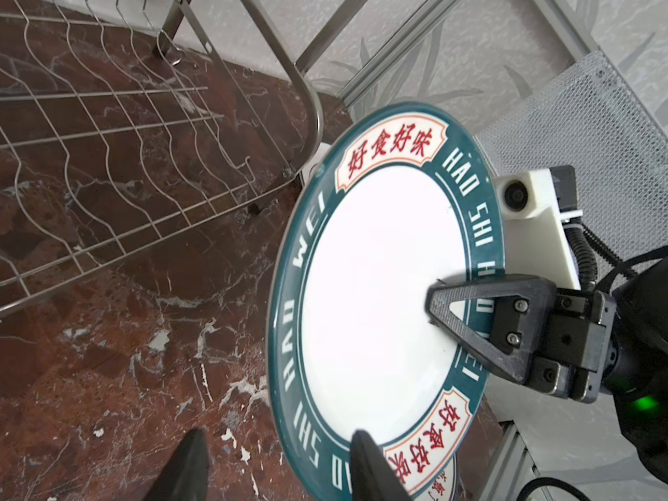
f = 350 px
- lens-to-point at <130, 391> distance: 10.1 in
- 3D dist the point at <62, 258> to the point at <94, 80>: 8.0 in
- distance camera to the point at <94, 80>: 13.6 in
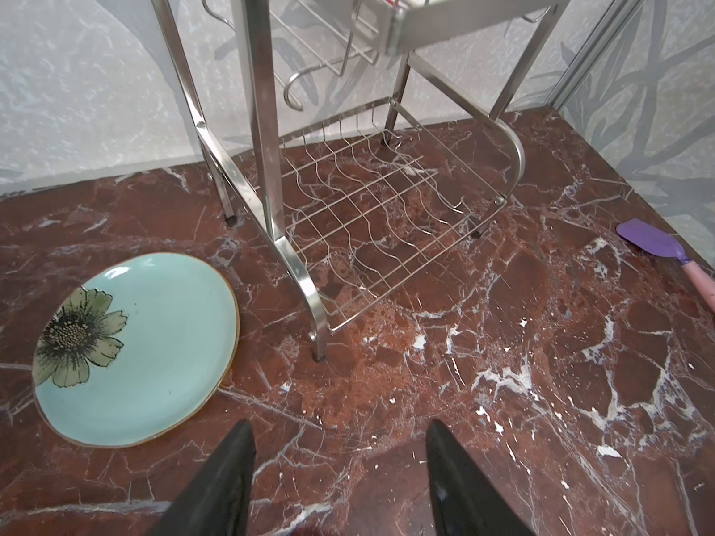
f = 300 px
- lens-to-point at <43, 123> distance: 15.1 in
- 3D dist the point at <556, 378> to the point at <11, 501>: 23.2 in
- distance camera to the point at <517, 390>: 15.2 in
